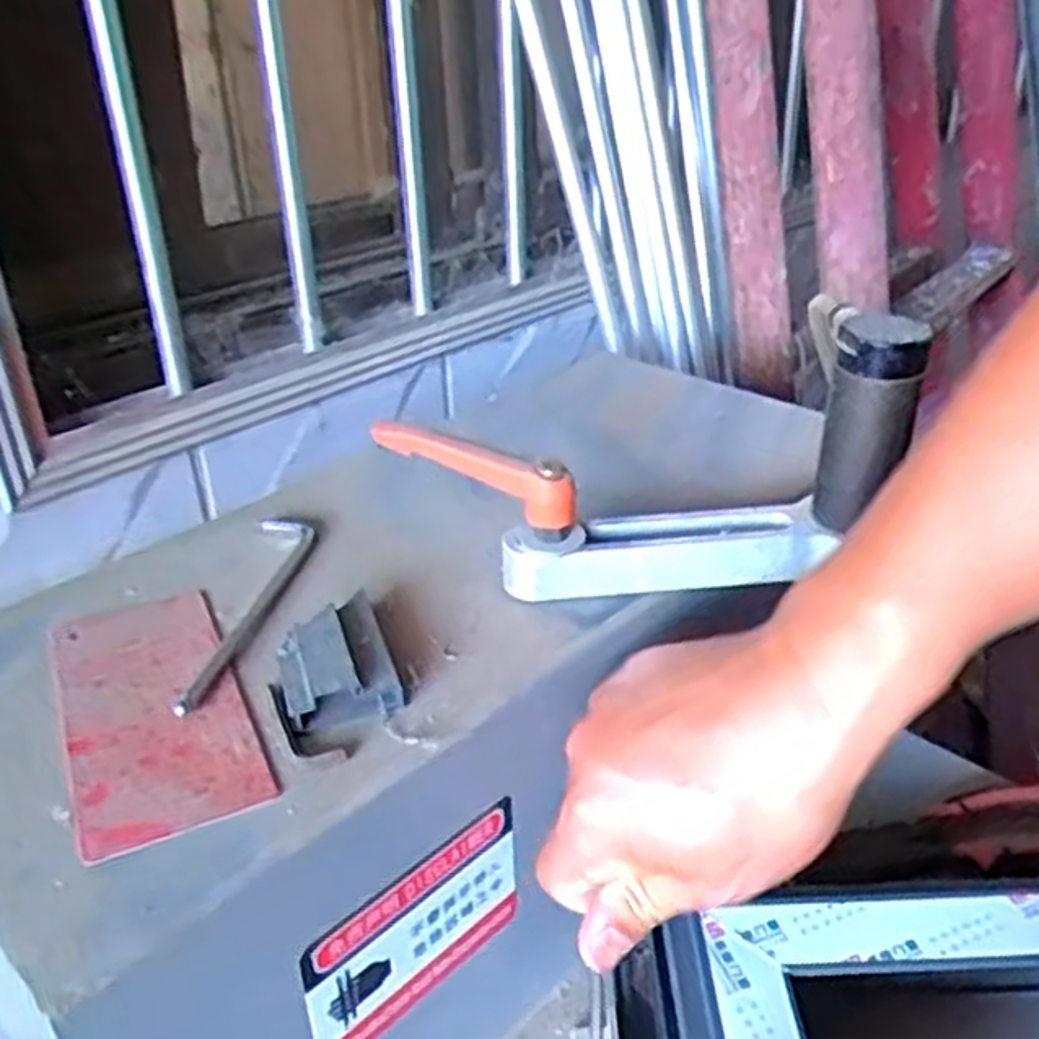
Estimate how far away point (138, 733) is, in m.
0.392
